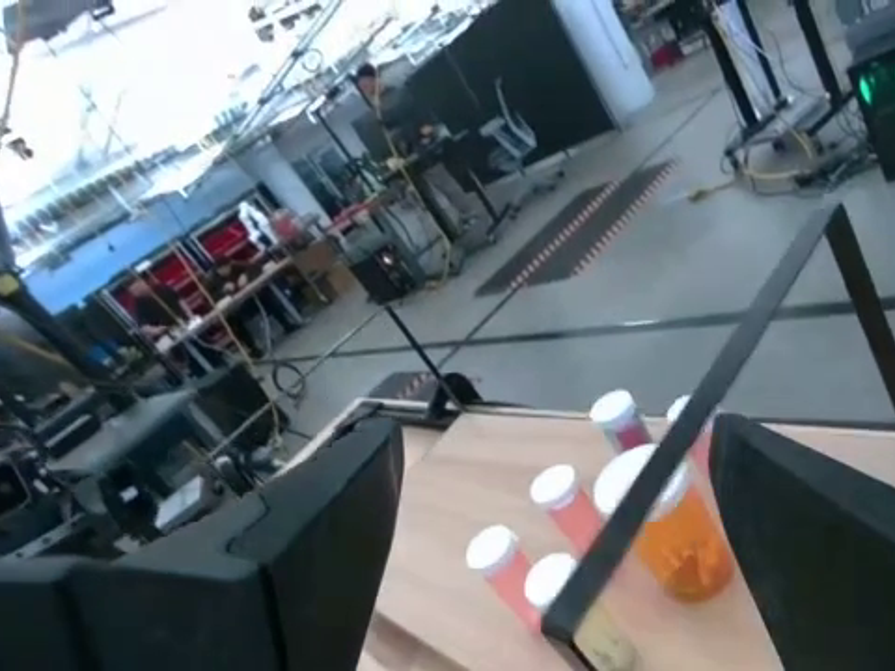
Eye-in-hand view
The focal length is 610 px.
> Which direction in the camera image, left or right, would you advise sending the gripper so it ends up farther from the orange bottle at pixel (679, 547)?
left
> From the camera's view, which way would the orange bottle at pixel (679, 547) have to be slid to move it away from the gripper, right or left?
right
